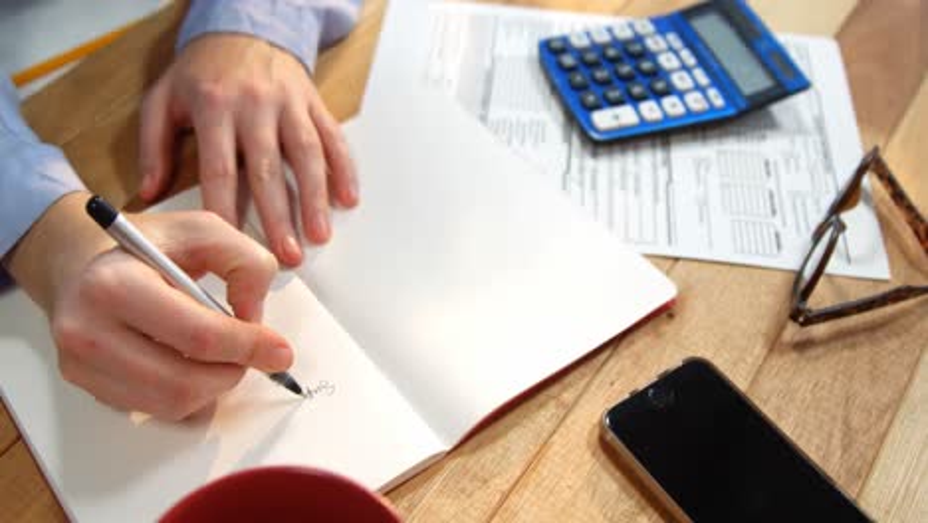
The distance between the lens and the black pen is 0.608 meters.
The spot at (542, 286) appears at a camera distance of 0.701 meters.
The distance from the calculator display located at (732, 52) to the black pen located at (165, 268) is 0.417 meters.
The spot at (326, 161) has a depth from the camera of 0.747 meters.
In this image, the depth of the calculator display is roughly 0.828 meters.
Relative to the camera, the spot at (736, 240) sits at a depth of 0.741 meters.
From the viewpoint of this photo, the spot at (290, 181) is 0.753 meters away.
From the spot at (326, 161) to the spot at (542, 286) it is 0.154 meters.
